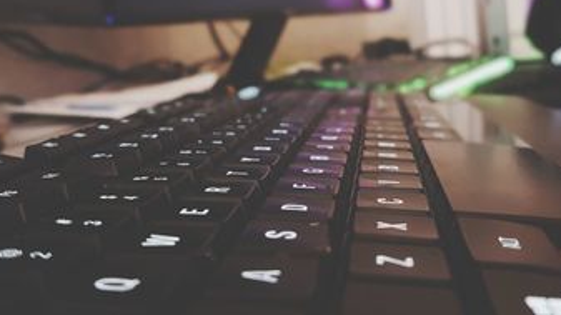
1. Which lies at the greater depth: the white object on desk @ (115, 100) or the monitor stand @ (253, 52)?
The monitor stand
2. For point (37, 57) and point (418, 2), whose distance to the camera is larger?
Point (418, 2)
3. By what amount is point (421, 4) deeper than point (183, 2) (inches)?
~15 in
